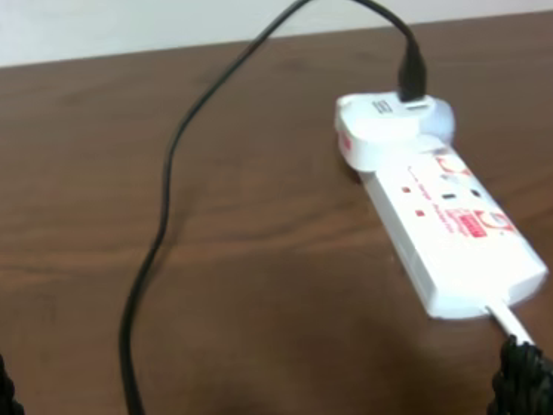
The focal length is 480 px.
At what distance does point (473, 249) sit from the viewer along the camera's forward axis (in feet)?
0.86

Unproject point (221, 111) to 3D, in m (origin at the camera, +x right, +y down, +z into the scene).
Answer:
(-0.050, -0.086, 0.437)

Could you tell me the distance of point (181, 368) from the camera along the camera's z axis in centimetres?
23.8

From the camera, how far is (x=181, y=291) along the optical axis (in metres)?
0.28

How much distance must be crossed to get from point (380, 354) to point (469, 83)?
315 mm

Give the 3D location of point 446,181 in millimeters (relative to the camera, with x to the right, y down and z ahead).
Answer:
(105, -16, 307)

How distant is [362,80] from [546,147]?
6.80 inches

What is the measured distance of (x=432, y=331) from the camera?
0.25 meters

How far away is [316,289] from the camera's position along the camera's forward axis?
0.903 feet

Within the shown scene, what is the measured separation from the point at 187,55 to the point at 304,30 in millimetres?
139

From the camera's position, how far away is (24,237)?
31.5cm

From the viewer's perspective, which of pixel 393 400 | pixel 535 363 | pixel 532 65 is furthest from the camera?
pixel 532 65

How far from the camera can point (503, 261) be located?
0.838 feet

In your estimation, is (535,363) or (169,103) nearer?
(535,363)

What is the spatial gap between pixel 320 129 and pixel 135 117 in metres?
0.17

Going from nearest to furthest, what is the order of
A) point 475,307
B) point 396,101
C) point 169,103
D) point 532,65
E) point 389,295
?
point 475,307
point 389,295
point 396,101
point 169,103
point 532,65

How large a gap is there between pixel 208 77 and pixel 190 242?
0.791 ft

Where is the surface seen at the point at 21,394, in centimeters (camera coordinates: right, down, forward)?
(-12.7, 9.3, 22.7)

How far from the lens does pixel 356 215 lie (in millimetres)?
323

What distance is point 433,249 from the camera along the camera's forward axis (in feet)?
0.86

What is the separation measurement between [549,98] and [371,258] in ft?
0.86

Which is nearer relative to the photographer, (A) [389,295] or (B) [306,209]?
(A) [389,295]

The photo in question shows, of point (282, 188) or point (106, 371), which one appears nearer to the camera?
point (106, 371)
